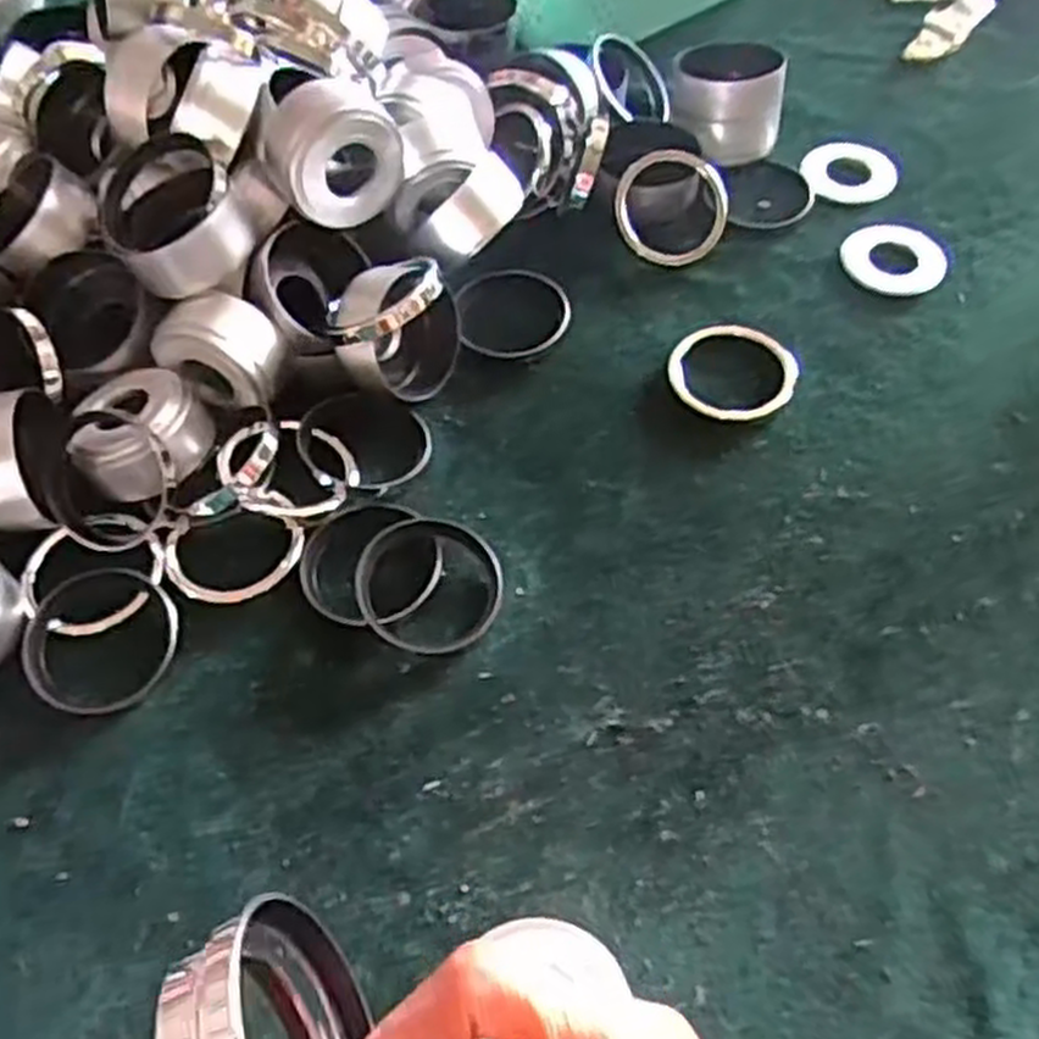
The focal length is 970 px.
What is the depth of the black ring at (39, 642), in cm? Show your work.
Endpoints: (20, 640), (180, 639)
Physical span ≈ 7.4 cm
Span in pixels = √((180 - 20)² + (640 - 639)²) = 160 px
Distance = focal length · physical span / span in pixels = 970 · 7.4 / 160 = 44.9 cm
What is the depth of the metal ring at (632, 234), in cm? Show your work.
Endpoints: (672, 149), (672, 268)
Physical span ≈ 7.2 cm
Span in pixels = 268 - 149 = 119 px
Distance = focal length · physical span / span in pixels = 970 · 7.2 / 119 = 58.7 cm
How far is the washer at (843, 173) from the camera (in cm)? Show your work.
Endpoints: (799, 166), (898, 181)
Physical span ≈ 6.5 cm
Span in pixels = √((898 - 799)² + (181 - 166)²) = 100 px
Distance = focal length · physical span / span in pixels = 970 · 6.5 / 100 = 63.0 cm
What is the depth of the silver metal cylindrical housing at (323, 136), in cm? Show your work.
Endpoints: (331, 78), (331, 229)
Physical span ≈ 8.0 cm
Span in pixels = 229 - 78 = 151 px
Distance = focal length · physical span / span in pixels = 970 · 8.0 / 151 = 51.4 cm
